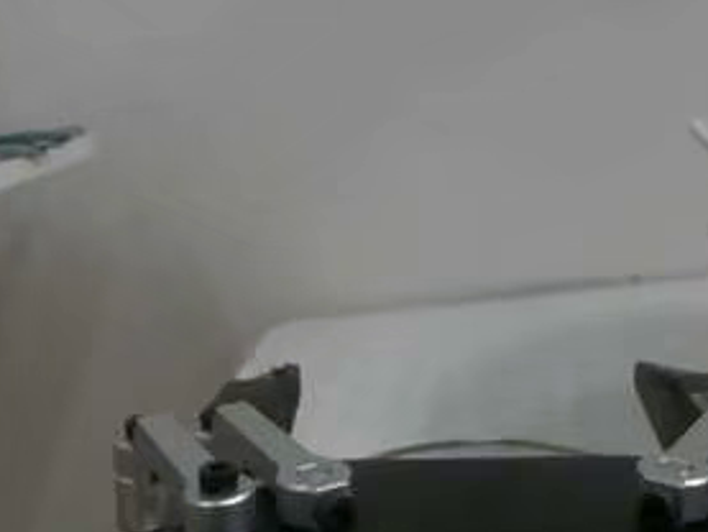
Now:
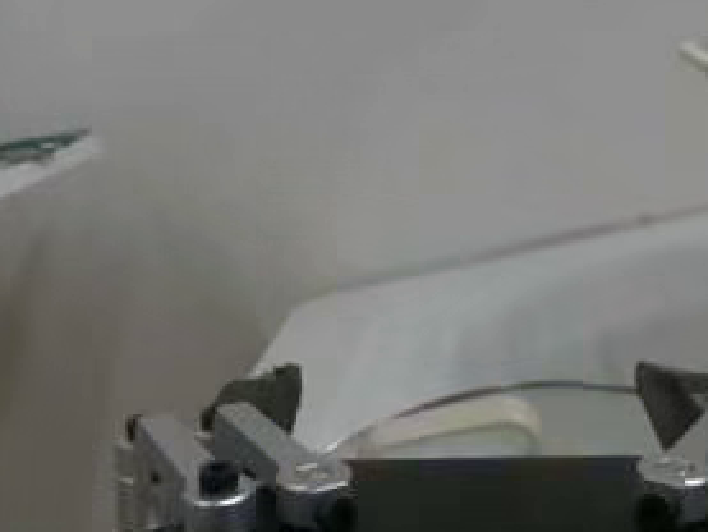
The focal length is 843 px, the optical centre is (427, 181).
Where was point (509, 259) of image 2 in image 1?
[492, 305]
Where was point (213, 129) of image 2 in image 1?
[209, 141]
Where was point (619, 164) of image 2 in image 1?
[612, 222]
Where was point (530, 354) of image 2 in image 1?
[505, 408]
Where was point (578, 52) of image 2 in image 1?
[583, 106]
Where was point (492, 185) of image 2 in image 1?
[482, 228]
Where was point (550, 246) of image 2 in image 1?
[534, 296]
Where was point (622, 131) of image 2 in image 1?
[618, 189]
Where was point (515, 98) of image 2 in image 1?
[515, 144]
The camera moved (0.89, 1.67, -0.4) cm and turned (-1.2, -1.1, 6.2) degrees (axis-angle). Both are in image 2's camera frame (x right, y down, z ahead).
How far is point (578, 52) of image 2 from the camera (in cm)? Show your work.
Same point in image 1: (583, 106)
Lens distortion: small
Corrected for the turn = (583, 106) rotated by (1.2, 1.1, -6.2) degrees = (590, 70)
Disparity in y = 70 - 52 = 18 px
Pixels from centre = 70 - 181 = -111 px
Depth = (focal length · move down - pixels from centre · move ahead) / disparity = (843 · 1.67 - (-111) · (-0.4)) / 18 = (1407.81 - 44.4) / 18 = 1363.41 / 18 = 75.7 cm
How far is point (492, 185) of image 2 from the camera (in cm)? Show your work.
Same point in image 1: (482, 228)
Lens distortion: small
Corrected for the turn = (482, 228) rotated by (1.2, 1.1, -6.2) degrees = (502, 203)
Disparity in y = 203 - 185 = 18 px
Pixels from centre = 203 - 181 = 22 px
Depth = (focal length · move down - pixels from centre · move ahead) / disparity = (843 · 1.67 - 22 · (-0.4)) / 18 = (1407.81 - (-8.8)) / 18 = 1416.61 / 18 = 78.7 cm
